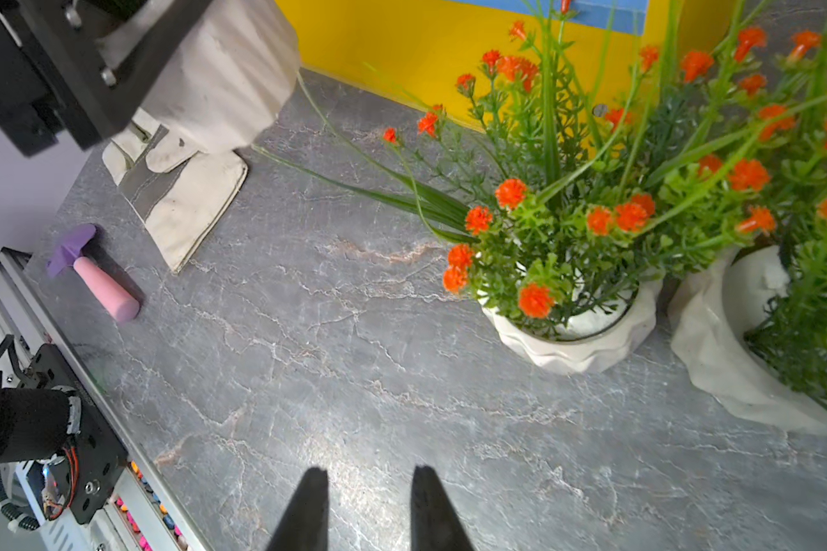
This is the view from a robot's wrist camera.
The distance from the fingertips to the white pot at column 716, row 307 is 17 centimetres.
